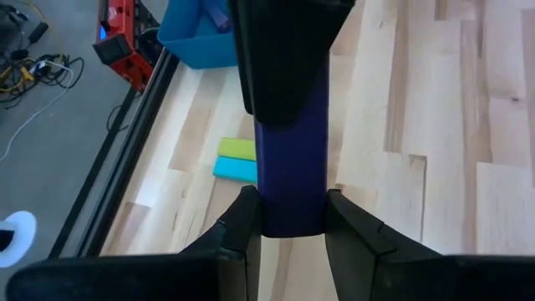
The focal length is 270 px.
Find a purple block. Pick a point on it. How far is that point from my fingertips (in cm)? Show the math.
Where the fingertips would meet: pixel (295, 200), depth ≈ 11.0 cm
Purple block: pixel (290, 168), depth ≈ 9.1 cm
Forward = object depth - fingertip depth = 9.1 - 11.0 = -1.9 cm
Right of the fingertips ≈ -0.3 cm
Down from the fingertips ≈ -1.4 cm
Distance = √(forward² + right² + down²) = √((-1.9)² + (-0.3)² + (-1.4)²) = 2.4 cm
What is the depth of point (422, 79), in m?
0.312
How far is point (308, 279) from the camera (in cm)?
26.7
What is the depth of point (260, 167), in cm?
9.2
